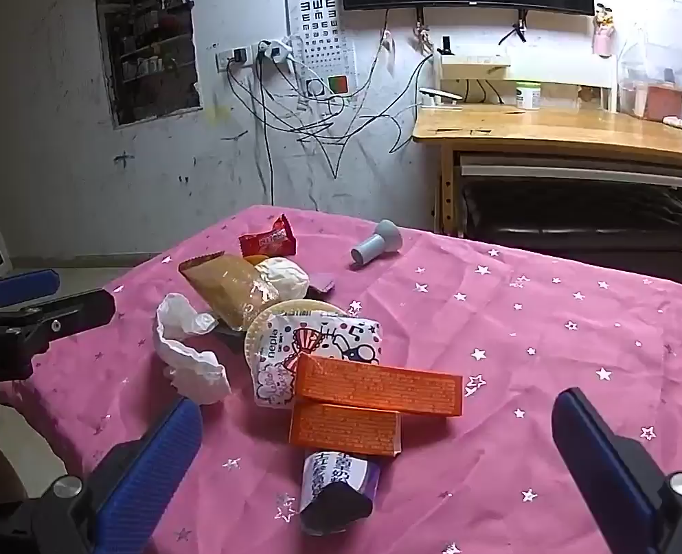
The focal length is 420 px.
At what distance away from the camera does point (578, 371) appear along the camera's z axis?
246mm

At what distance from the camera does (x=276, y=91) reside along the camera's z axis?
5.364ft

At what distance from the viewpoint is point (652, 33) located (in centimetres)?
113.1

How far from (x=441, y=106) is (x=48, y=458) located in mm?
1831

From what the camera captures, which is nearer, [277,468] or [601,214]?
[277,468]

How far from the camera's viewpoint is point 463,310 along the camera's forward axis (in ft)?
1.07

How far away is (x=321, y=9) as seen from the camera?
142.9 centimetres

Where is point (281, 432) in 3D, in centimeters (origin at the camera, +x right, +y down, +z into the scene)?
(-3.6, 9.2, 23.6)

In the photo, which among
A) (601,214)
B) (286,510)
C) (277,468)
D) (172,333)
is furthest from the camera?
(601,214)

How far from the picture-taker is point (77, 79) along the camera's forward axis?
5.811 feet

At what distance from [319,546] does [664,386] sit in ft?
0.78

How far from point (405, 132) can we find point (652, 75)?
3.565 ft

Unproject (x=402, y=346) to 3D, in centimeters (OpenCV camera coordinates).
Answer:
(4.4, 5.0, 29.6)

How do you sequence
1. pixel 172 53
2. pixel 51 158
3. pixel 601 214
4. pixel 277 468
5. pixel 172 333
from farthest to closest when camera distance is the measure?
pixel 51 158 > pixel 172 53 > pixel 601 214 > pixel 172 333 > pixel 277 468

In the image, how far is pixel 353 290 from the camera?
1.219ft

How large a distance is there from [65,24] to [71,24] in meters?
0.05

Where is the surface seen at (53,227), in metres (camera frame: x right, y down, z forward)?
(-1.912, -0.325, 2.312)

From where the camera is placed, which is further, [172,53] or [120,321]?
[172,53]

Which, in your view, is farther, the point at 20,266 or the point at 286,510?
the point at 20,266

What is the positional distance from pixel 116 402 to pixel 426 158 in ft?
5.15

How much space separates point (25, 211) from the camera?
2316 millimetres

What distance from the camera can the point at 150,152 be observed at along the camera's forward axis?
1908 mm

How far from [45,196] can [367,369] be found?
283.3 centimetres
